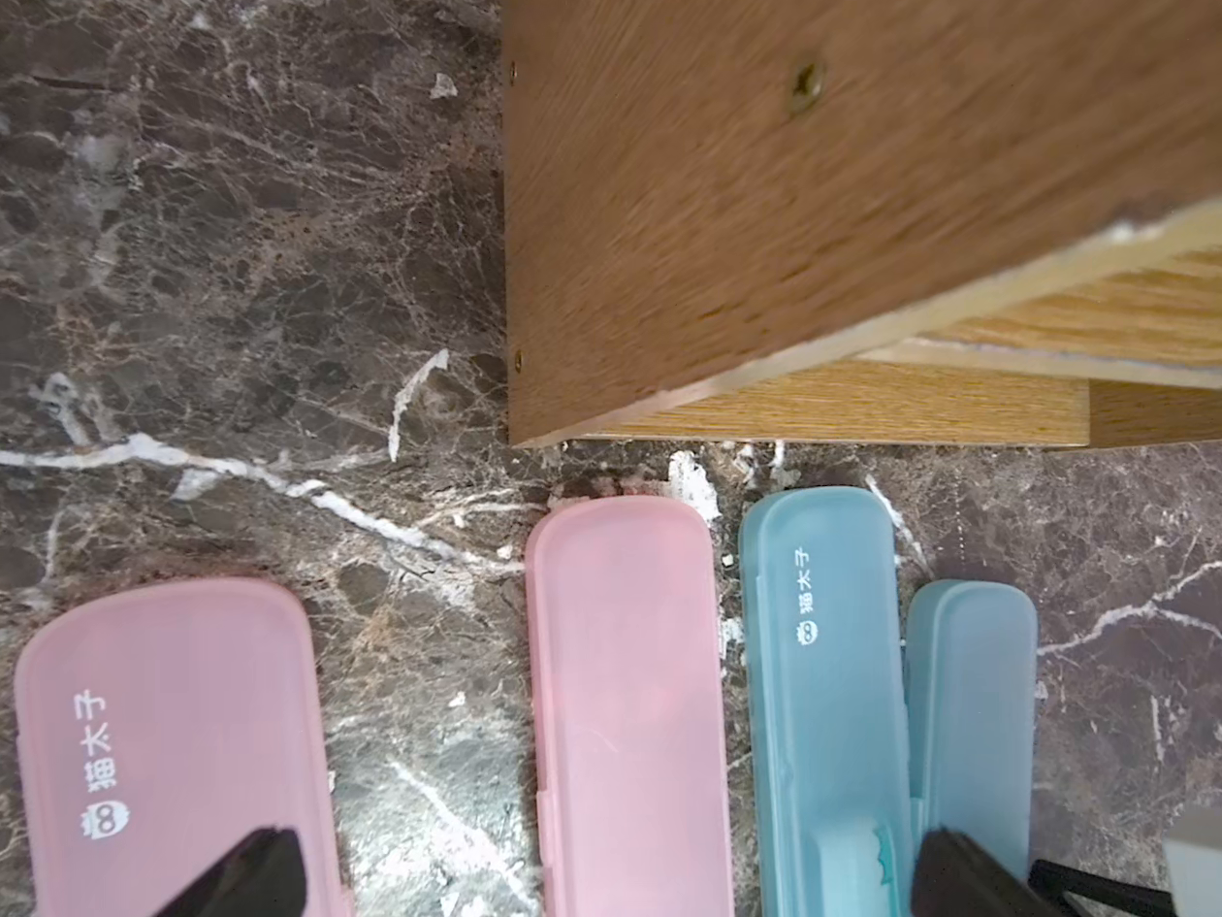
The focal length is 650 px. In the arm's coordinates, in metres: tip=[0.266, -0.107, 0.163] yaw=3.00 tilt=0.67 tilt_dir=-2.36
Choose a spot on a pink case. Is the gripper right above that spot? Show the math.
Pink case: pixel (170, 673)
Where the gripper would land: (423, 668)
Gap right in the picture ≈ -0.074 m
Gap up in the picture ≈ 0.009 m
Picture right, in the arm's axes = (cos(yaw), sin(yaw)) = (cos(3.00), sin(3.00)) = (-0.990, 0.141)
Picture up, in the arm's axes = (-sin(yaw), cos(yaw)) = (-0.141, -0.990)
Move = gap right * picture right + gap up * picture up = -0.074 * (-0.990, 0.141) + 0.009 * (-0.141, -0.990) = (0.072, -0.019) m
Goal = tip + move = (0.266, -0.107) + (0.072, -0.019) = (0.338, -0.126) m
Length of the move = sqrt(0.072^2 + (-0.019)^2) = 0.074 m
Lined up (within 0.02 m)? 0.074 >= 0.02, so no
